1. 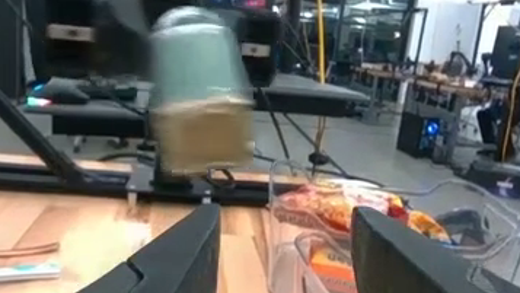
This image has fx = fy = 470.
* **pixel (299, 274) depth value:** 18 inches.
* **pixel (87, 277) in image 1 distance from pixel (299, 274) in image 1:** 8 inches.
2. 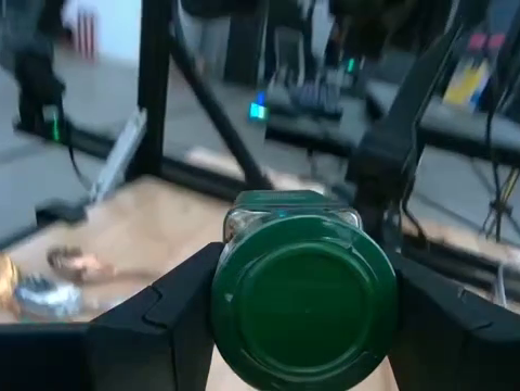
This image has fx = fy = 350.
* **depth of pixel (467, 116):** 36 inches.
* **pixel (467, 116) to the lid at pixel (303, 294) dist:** 40 inches.
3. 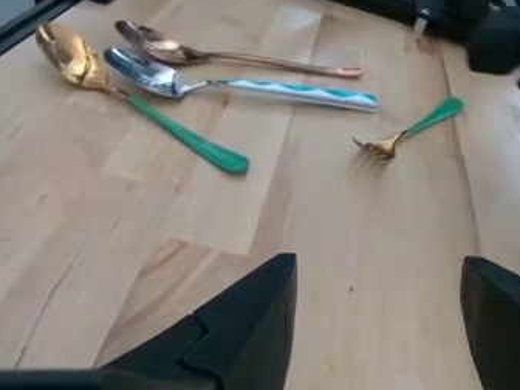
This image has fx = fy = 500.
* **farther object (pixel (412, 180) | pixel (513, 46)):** Pixel (412, 180).
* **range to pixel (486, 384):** 3 inches.
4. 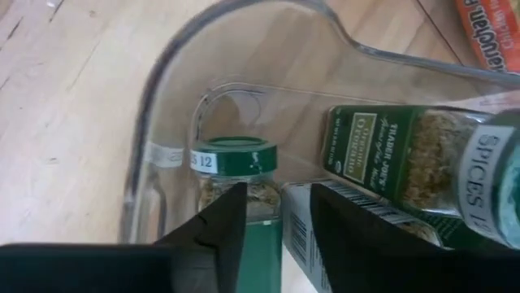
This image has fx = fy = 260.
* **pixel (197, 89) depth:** 7 inches.
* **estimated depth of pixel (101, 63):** 7 inches.
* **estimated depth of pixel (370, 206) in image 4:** 5 inches.
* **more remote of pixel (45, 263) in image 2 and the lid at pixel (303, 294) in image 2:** Pixel (45, 263) in image 2.
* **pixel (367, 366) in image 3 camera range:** 8 inches.
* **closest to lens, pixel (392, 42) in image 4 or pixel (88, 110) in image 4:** Pixel (88, 110) in image 4.
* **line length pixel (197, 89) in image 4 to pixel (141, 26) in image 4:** 2 inches.
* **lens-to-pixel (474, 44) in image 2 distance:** 31 inches.
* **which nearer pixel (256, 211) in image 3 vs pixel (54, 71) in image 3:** Pixel (256, 211) in image 3.
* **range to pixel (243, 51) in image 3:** 15 inches.
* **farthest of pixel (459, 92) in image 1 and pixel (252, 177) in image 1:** Pixel (459, 92) in image 1.
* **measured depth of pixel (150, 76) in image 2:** 19 inches.
